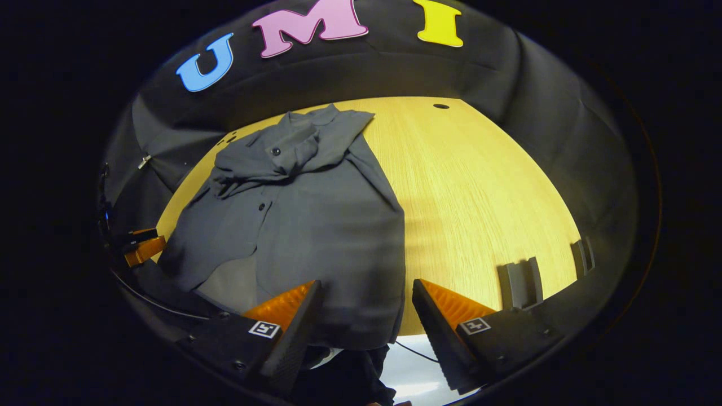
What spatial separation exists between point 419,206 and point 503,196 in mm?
146

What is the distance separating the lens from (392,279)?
17.4 cm

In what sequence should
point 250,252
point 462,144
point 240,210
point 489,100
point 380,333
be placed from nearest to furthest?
point 380,333 < point 250,252 < point 240,210 < point 462,144 < point 489,100

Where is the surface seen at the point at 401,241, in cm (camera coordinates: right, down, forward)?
(4.5, 4.4, 20.2)

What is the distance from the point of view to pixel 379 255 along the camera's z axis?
0.195 m

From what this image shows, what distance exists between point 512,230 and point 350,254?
221mm

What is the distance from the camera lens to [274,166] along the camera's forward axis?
262 millimetres

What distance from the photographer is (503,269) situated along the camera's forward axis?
14.9cm

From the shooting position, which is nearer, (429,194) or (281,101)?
(429,194)

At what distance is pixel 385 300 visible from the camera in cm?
16.0

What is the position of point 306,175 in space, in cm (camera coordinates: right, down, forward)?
(-10.0, -6.6, 31.0)

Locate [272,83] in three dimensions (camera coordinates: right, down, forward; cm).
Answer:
(-33.4, -52.5, 45.8)

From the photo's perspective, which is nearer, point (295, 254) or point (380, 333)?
point (380, 333)

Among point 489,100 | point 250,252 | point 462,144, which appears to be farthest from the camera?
point 489,100

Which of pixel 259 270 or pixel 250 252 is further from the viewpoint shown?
pixel 250 252

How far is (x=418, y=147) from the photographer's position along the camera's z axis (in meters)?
0.332

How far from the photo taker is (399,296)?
161 mm

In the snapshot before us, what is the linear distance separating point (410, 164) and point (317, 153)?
6.65 inches

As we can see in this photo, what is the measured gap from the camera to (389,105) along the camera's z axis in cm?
51.6

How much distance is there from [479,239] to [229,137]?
1003 millimetres

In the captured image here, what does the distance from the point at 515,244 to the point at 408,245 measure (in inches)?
5.98

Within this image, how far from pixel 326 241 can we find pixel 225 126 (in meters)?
0.908

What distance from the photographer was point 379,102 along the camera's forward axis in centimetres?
54.8
